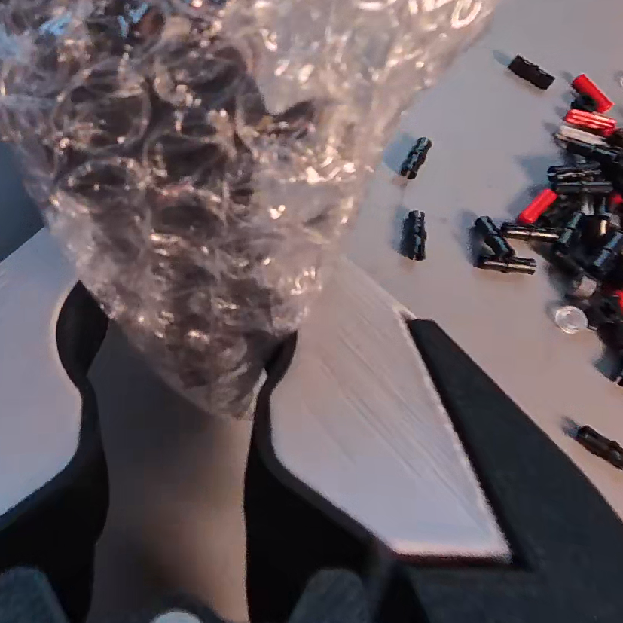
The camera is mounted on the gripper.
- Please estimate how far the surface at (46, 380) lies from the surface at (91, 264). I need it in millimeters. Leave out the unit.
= 17
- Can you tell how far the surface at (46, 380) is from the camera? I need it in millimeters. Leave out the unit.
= 78
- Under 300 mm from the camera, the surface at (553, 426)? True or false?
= True
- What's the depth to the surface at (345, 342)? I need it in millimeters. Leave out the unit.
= 94
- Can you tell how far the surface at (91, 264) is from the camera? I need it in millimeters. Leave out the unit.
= 76
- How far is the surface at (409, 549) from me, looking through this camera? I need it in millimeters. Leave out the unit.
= 69
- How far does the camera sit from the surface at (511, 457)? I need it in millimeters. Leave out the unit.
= 81
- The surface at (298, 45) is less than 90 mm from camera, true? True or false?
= True
